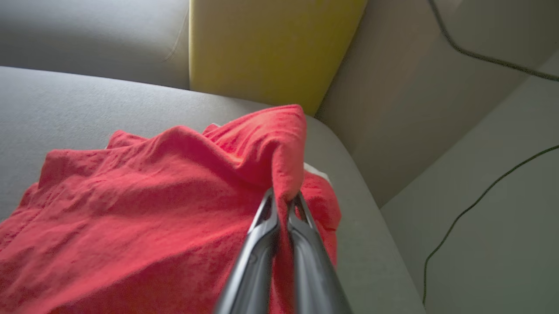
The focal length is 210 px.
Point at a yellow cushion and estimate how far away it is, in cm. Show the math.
Pixel: (268, 45)
Edges: (189, 57), (342, 57)
Size in pixels = 342 − 189 = 153 px
Actual size ≈ 29.8 cm
Depth = focal length × actual size / size in pixels = 210 × 29.8 / 153 = 40.9 cm
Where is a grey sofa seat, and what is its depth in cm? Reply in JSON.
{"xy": [107, 38], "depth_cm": 46.1}
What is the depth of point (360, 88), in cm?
42.7
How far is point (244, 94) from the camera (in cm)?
44.4
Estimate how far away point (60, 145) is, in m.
0.224
